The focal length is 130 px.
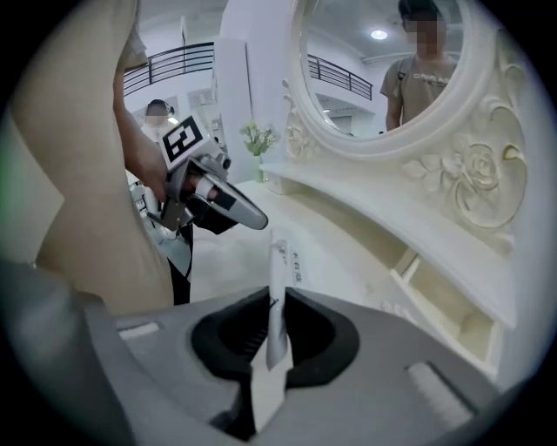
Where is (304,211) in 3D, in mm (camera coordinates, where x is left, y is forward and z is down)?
(-81, 420, -36)

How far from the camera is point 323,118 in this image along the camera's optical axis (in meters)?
0.359

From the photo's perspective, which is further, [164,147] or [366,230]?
[366,230]

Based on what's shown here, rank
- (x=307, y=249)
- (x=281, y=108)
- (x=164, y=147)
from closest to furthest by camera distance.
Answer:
(x=164, y=147), (x=307, y=249), (x=281, y=108)

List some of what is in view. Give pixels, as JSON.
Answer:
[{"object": "thin white makeup tube", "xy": [278, 265]}]

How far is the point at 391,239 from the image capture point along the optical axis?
27.0 centimetres

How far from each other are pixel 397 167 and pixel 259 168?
58.2cm

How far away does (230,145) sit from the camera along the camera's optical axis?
102.5cm

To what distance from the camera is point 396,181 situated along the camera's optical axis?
8.55 inches

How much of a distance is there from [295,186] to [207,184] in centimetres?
39.2

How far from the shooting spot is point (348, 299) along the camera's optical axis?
0.593ft

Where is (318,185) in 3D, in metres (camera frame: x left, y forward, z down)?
(-0.107, 0.344, -0.102)

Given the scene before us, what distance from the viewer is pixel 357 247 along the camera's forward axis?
0.270 meters

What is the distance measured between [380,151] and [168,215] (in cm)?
40.5

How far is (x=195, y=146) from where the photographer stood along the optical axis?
13.5 centimetres

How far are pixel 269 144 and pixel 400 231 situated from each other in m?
0.633

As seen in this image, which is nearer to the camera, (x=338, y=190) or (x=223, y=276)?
(x=223, y=276)

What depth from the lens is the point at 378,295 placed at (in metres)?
0.174
